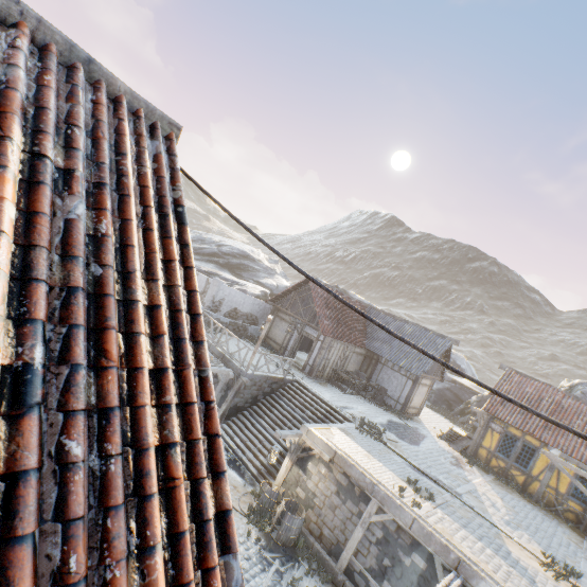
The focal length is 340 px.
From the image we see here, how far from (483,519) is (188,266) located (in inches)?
609

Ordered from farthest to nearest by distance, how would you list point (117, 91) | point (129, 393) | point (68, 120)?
point (117, 91) > point (68, 120) > point (129, 393)

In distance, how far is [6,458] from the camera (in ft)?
4.44

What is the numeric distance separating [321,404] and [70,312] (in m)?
17.6

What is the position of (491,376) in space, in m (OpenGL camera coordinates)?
(34.76, -14.67, -61.34)

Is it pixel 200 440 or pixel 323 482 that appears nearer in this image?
pixel 200 440

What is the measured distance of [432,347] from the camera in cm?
2363

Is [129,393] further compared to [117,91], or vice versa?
[117,91]

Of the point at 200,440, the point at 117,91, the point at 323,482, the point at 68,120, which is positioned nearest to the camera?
the point at 200,440

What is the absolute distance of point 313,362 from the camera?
2208 cm

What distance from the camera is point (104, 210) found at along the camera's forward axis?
2.23 metres

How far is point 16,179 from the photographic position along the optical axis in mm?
1828

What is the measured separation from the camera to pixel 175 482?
1893 mm

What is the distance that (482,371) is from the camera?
6227cm

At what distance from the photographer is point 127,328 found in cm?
206

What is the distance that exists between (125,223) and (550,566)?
1611 centimetres

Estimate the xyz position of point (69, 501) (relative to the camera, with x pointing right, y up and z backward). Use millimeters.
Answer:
(-968, -896, -1443)

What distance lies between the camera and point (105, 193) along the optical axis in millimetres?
2289

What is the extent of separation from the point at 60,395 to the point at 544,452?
2007 cm

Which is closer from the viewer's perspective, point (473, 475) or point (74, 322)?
point (74, 322)

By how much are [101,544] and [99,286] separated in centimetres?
130

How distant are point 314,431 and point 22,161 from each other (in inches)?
535

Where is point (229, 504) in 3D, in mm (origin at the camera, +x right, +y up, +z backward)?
(-406, -1321, -2128)
